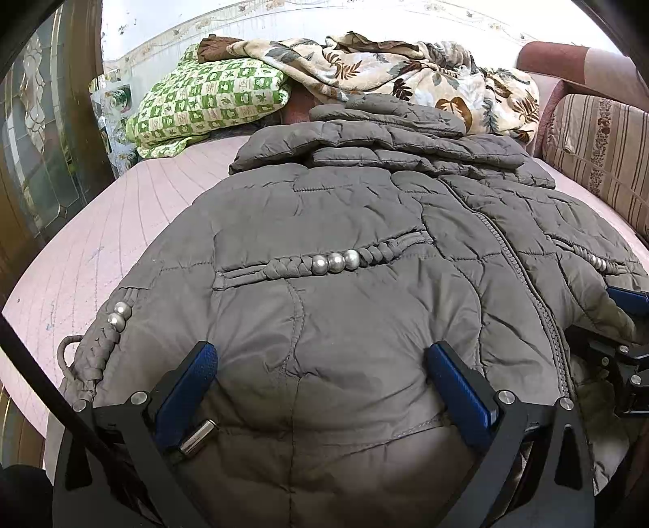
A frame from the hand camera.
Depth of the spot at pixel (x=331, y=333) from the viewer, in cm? 10.7 centimeters
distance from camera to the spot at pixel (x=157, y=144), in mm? 576 millimeters
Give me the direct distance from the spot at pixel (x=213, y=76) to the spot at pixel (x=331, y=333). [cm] 69.5 centimeters
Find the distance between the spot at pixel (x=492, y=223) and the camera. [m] 0.156 meters
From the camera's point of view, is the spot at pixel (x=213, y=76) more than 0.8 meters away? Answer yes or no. No
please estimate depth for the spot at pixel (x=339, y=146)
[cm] 25.9 centimeters
